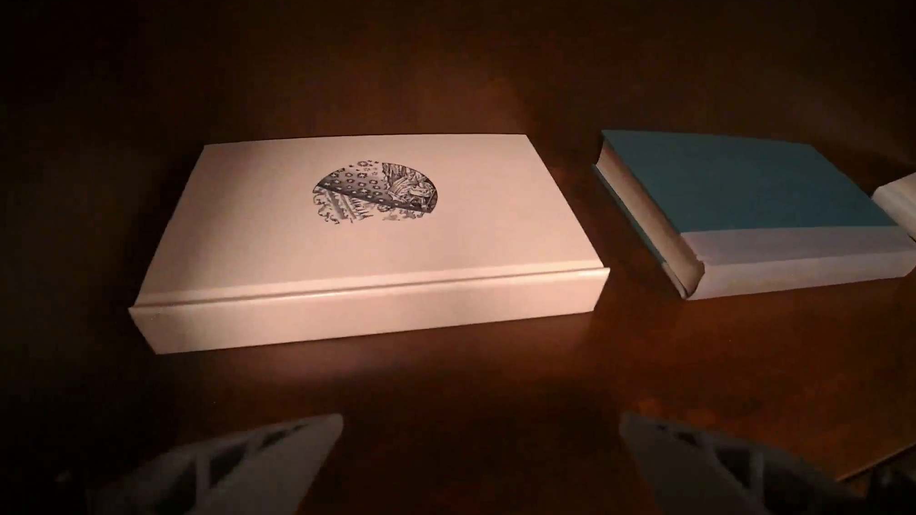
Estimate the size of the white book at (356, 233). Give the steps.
Physical size ~ 23.2 cm
Edges: (156, 252), (572, 213)
Apparent size = sqrt((572 - 156)**2 + (252 - 213)**2) = 418 px
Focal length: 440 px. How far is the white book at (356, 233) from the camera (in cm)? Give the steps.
Depth = focal length * physical size / apparent size = 440 * 23.2 / 418 = 24.4 cm
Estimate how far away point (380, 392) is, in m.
0.20
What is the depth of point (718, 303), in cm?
26.9
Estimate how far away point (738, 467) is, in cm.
7.8
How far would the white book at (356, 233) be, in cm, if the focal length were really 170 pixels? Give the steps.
Depth = focal length * physical size / apparent size = 170 * 23.2 / 418 = 9.4 cm
